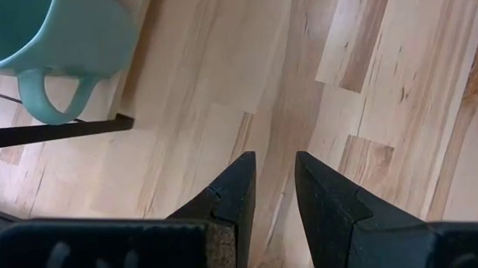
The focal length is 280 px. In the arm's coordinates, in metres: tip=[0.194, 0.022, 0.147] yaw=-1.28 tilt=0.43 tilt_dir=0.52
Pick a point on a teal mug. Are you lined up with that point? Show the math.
Teal mug: pixel (54, 29)
Going straight down, the gripper lands at: (282, 147)
Offset right in the image ≈ -0.116 m
Offset up in the image ≈ 0.067 m
Image right, in the arm's axes = (cos(yaw), sin(yaw)) = (cos(-1.28), sin(-1.28)) = (0.287, -0.958)
Image up, in the arm's axes = (-sin(yaw), cos(yaw)) = (0.958, 0.287)
Move = offset right × image right + offset up × image up = -0.116 × (0.287, -0.958) + 0.067 × (0.958, 0.287) = (0.031, 0.130) m
New position = tip + move = (0.194, 0.022) + (0.031, 0.130) = (0.225, 0.152) m
Distance to move = √(0.031² + 0.130²) = 0.134 m
Lined up (within 0.02 m)? 0.134 ≥ 0.02, so no
